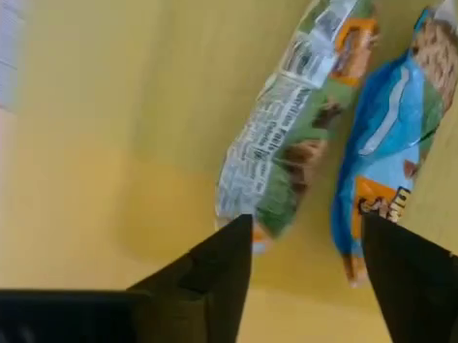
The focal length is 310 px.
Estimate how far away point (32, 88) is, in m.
0.155
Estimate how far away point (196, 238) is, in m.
0.173
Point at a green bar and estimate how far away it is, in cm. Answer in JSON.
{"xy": [290, 140], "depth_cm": 12.1}
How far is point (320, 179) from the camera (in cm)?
16.2
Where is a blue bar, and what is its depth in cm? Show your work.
Position in the image: (391, 140)
Edges: (354, 117), (428, 151)
Apparent size = √((428 - 354)² + (151 - 117)²) = 81 px
True size ≈ 3.4 cm
Depth = focal length × true size / apparent size = 310 × 3.4 / 81 = 13.0 cm
